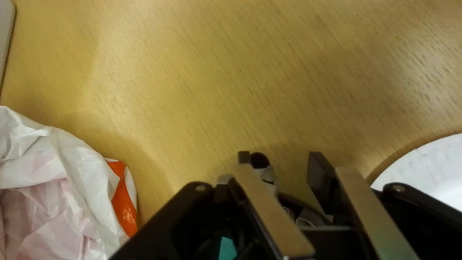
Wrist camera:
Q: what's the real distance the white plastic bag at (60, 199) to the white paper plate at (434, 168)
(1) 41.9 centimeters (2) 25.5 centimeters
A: (1)
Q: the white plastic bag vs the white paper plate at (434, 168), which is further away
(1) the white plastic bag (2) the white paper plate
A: (1)
